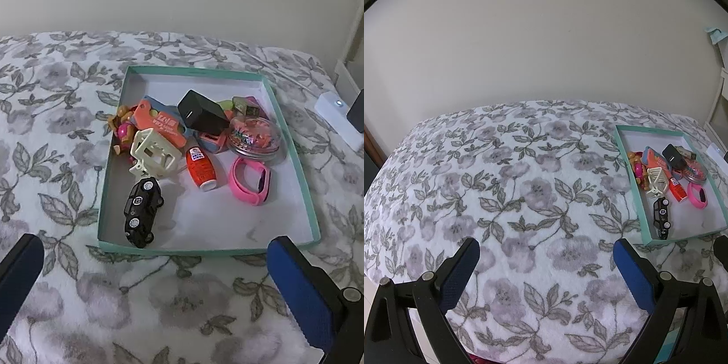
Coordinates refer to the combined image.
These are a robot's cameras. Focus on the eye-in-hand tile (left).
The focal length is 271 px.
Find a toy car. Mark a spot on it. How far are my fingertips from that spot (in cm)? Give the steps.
Where the fingertips would meet: pixel (155, 231), depth ≈ 12.9 cm
Toy car: pixel (143, 213), depth ≈ 25.5 cm
Forward = object depth − fingertip depth = 25.5 − 12.9 = 12.6 cm
Right of the fingertips ≈ -1.1 cm
Down from the fingertips ≈ 1.7 cm
Distance = √(forward² + right² + down²) = √(12.6² + (-1.1)² + 1.7²) = 12.8 cm
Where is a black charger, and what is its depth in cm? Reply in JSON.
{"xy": [201, 111], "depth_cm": 28.8}
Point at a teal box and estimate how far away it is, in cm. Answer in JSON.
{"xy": [297, 164], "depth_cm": 29.6}
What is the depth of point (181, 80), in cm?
42.6
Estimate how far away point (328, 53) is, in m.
0.524
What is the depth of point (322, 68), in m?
0.496
